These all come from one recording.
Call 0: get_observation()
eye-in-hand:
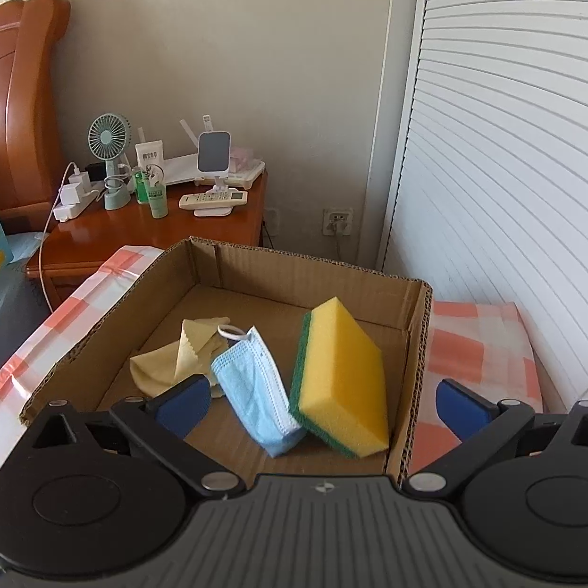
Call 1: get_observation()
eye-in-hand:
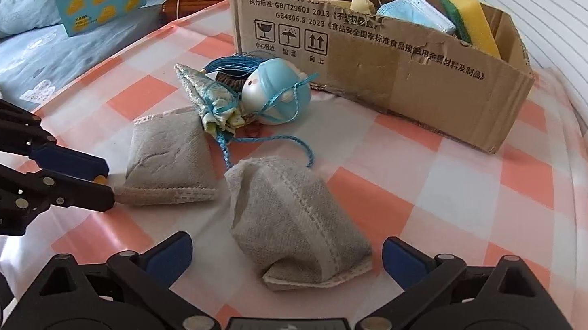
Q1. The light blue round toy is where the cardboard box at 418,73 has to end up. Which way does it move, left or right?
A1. left

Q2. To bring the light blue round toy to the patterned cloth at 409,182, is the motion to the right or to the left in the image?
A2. right

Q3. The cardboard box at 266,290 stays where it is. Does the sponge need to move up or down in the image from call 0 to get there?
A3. up

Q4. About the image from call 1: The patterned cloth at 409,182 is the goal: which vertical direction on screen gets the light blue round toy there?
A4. down

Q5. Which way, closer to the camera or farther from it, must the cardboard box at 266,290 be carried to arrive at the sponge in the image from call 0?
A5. closer

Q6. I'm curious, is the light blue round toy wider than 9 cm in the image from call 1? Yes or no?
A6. no

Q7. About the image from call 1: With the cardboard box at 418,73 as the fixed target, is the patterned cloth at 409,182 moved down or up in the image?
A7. up

